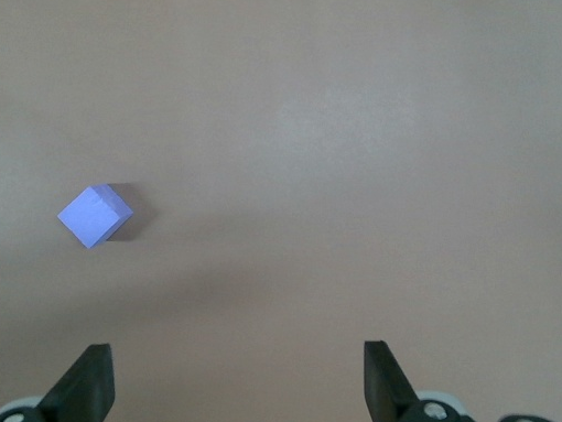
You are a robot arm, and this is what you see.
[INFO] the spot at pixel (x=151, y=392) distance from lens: 0.629 m.
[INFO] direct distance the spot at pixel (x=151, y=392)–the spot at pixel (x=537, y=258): 0.598 m.
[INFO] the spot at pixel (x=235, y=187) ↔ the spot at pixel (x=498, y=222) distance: 0.384 m.
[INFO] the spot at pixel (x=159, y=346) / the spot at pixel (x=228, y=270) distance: 0.152 m.
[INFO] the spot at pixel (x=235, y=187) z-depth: 0.605 m.
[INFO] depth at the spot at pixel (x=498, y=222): 0.626 m.
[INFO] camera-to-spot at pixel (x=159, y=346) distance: 0.623 m.
